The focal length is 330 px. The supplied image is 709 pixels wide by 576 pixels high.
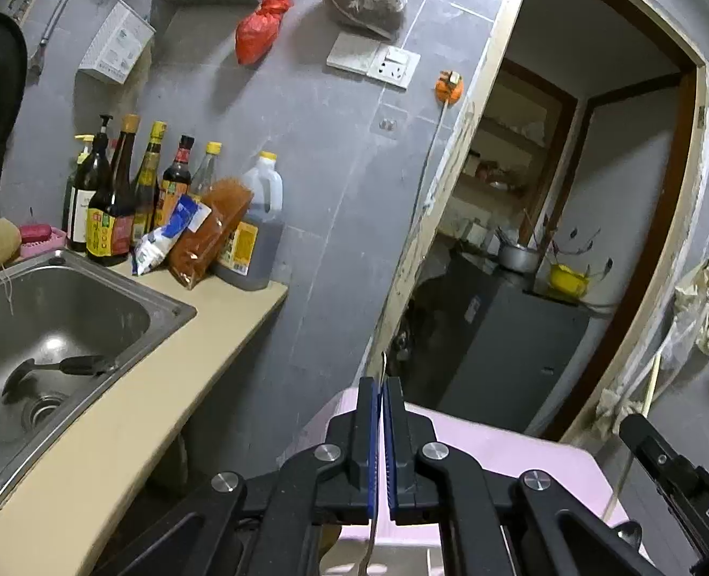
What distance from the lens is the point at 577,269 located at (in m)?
1.308

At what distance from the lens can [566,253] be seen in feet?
4.713

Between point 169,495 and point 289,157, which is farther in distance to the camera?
point 169,495

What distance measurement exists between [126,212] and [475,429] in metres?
0.669

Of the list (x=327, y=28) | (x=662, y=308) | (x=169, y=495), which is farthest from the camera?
(x=169, y=495)

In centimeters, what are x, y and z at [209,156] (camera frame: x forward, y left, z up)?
(59.4, 30.1, 27.1)

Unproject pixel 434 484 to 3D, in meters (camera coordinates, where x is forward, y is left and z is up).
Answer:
(0.070, -0.019, -0.049)

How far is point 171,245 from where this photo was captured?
52.2cm

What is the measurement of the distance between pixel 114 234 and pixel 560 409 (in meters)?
1.290

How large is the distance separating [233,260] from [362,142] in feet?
1.075

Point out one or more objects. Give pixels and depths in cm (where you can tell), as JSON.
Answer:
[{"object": "steel sink", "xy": [132, 298], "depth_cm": 42.5}, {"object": "dark ladle", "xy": [77, 365]}, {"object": "thin metal utensil", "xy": [364, 575]}]

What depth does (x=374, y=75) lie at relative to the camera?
0.549 m

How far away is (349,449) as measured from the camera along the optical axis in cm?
8.1

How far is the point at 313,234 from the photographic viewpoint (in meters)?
0.656

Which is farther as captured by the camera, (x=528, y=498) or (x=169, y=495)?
(x=169, y=495)

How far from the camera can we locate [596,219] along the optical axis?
4.040ft

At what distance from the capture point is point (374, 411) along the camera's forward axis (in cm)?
10.0

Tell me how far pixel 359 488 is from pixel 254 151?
668 millimetres
